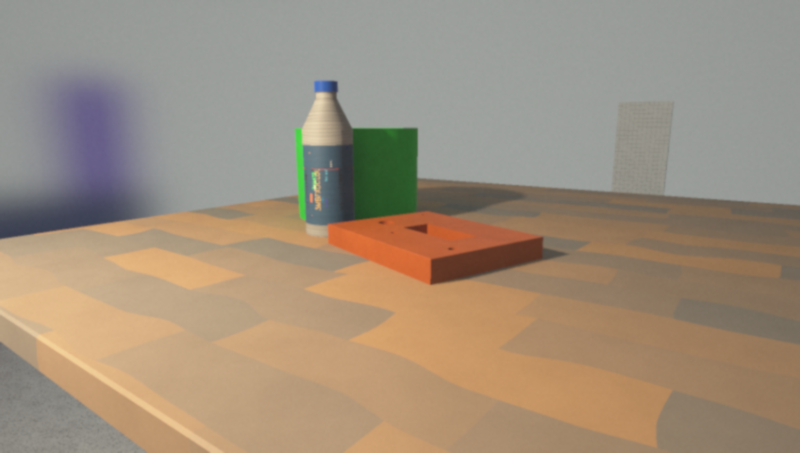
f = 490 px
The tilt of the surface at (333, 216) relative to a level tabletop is 90°.
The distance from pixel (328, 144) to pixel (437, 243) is 20.7 cm.
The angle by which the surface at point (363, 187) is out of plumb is 1°.
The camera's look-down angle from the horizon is 12°.
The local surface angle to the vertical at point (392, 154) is 0°.
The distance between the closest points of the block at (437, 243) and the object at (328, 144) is 2.7 cm.
